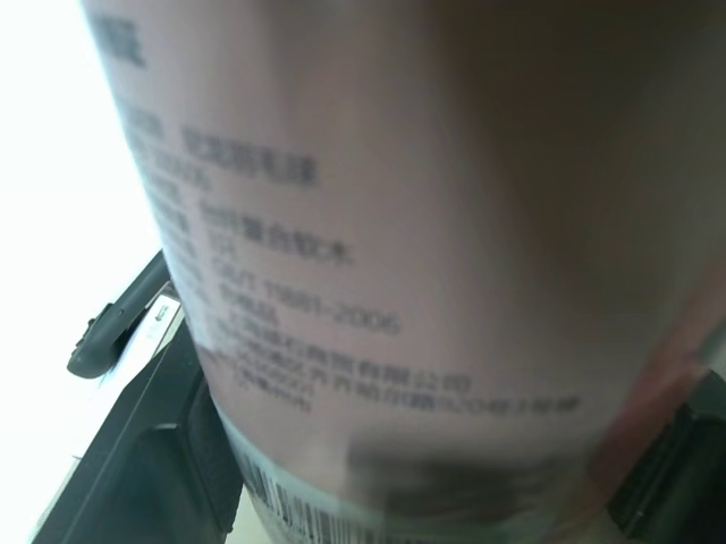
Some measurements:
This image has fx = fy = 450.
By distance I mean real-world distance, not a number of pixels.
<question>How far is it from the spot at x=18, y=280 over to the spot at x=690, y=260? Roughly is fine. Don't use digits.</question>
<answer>sixty centimetres</answer>
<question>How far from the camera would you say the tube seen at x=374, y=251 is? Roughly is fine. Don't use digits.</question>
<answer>four centimetres</answer>
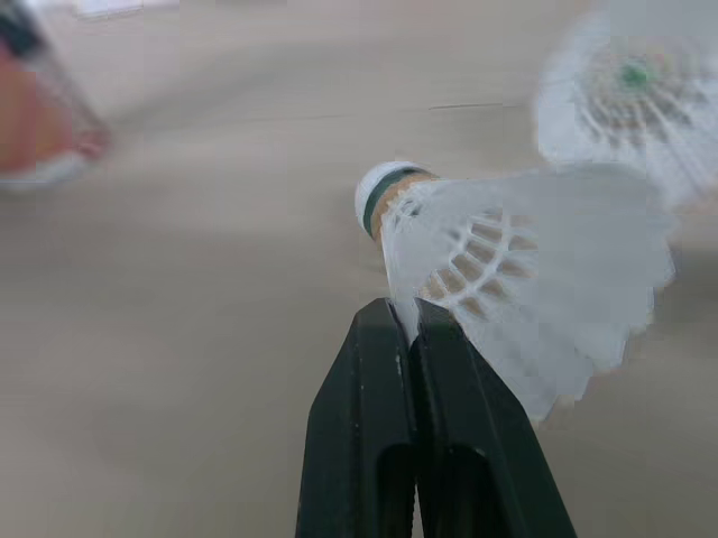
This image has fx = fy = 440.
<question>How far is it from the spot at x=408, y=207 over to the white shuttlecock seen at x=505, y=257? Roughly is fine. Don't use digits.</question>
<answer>three centimetres</answer>
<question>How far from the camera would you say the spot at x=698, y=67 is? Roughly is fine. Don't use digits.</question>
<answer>fifteen centimetres</answer>
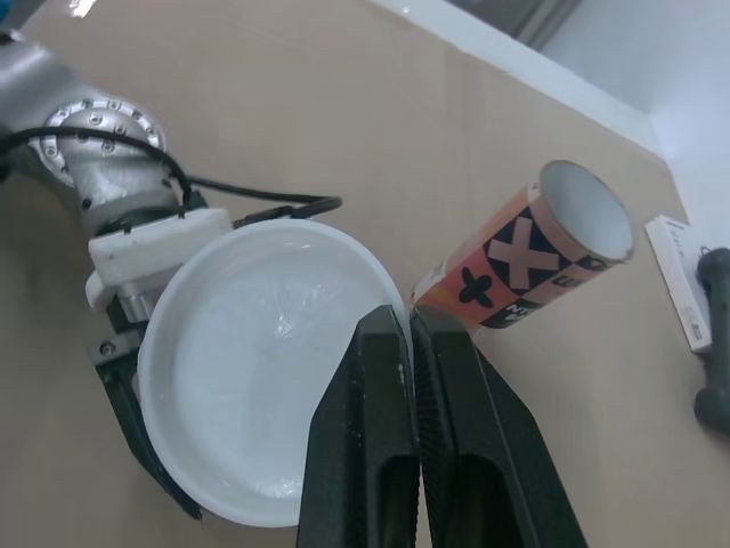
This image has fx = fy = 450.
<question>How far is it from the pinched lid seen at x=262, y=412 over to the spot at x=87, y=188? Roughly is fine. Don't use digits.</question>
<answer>seventeen centimetres</answer>
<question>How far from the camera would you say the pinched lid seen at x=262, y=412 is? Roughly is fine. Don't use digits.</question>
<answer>eleven centimetres</answer>
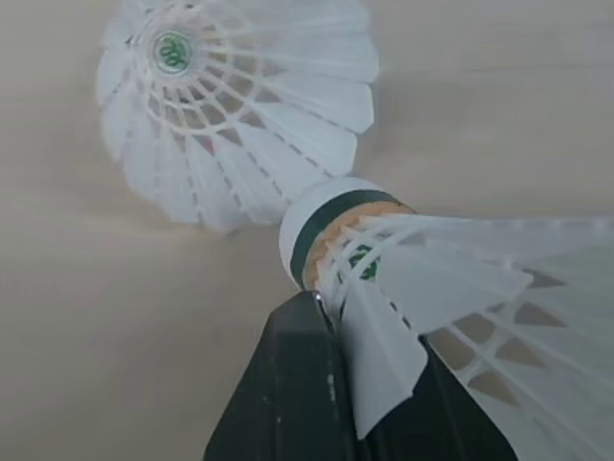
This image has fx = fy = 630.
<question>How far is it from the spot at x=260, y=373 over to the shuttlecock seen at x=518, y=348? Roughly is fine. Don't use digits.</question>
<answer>five centimetres</answer>
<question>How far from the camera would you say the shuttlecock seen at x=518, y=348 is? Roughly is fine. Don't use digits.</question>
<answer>ten centimetres</answer>
